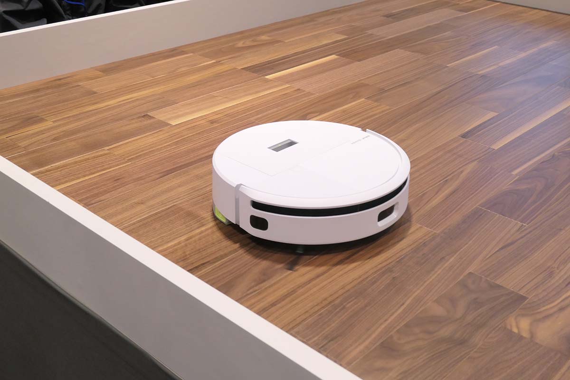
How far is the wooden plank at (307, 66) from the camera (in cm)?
196.5
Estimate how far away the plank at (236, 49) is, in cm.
214.7
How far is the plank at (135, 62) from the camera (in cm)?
200.8
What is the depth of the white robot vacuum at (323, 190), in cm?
122.8
